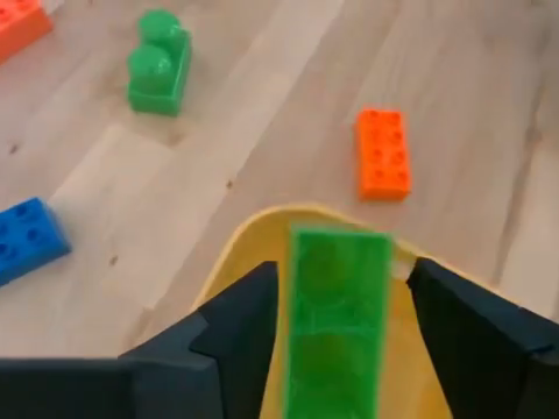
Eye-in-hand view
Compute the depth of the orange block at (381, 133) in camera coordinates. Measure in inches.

10.3

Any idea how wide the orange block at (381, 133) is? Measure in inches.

1.3

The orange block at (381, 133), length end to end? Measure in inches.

2.5

